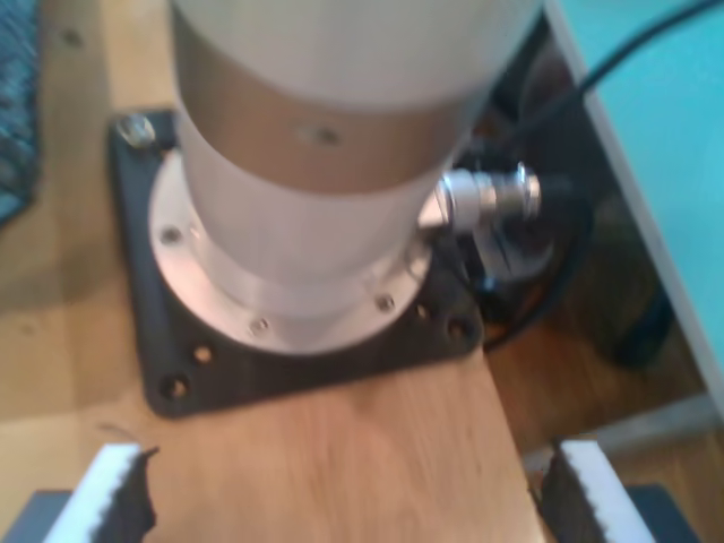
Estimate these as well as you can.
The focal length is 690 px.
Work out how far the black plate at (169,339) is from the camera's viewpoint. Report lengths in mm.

approximately 276 mm

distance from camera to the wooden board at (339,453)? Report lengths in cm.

approximately 27.6 cm

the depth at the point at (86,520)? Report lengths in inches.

approximately 4.1 in

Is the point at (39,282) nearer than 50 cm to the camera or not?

yes

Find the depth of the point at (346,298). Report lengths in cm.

approximately 24.1 cm

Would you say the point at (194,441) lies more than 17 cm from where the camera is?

yes

